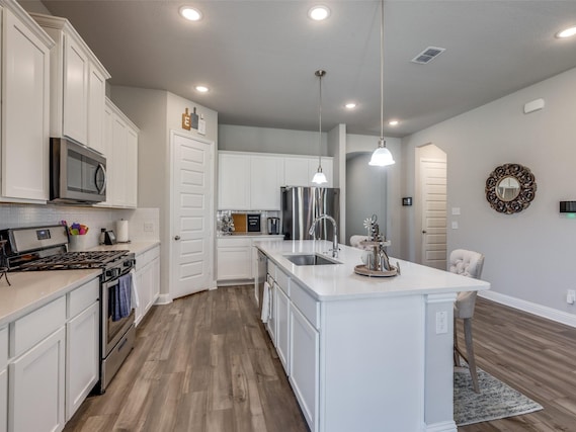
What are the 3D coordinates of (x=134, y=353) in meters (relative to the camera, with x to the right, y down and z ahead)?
(-1.39, 1.24, 2.57)

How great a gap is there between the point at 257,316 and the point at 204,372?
127cm

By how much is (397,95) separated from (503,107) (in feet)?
5.00

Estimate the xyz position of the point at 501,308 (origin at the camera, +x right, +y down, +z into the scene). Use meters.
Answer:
(2.89, 1.25, 3.81)

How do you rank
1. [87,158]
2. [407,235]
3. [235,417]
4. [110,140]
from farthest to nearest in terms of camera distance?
[407,235] > [110,140] > [87,158] > [235,417]

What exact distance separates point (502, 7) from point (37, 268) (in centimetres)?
391

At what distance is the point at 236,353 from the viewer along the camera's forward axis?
2.60 meters

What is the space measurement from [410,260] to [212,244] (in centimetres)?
413

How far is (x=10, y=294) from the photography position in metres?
1.33

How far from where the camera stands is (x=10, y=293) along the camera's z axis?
53.2 inches

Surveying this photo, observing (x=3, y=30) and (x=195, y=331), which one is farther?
(x=195, y=331)

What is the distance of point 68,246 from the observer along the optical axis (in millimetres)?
2610

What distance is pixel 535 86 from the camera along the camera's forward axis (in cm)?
359

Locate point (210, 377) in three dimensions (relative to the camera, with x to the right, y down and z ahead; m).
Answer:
(-0.61, 1.26, 2.21)

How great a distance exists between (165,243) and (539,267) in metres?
4.89

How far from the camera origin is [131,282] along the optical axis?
2.45 meters

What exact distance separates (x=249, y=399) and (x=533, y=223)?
13.0 ft

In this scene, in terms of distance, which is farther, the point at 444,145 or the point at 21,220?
the point at 444,145

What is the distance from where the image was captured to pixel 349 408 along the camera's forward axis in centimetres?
147

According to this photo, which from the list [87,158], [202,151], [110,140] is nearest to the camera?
[87,158]

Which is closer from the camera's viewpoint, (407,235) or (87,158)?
(87,158)

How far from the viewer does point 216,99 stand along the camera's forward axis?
424 cm

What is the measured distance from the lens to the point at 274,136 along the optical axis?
5.73 metres
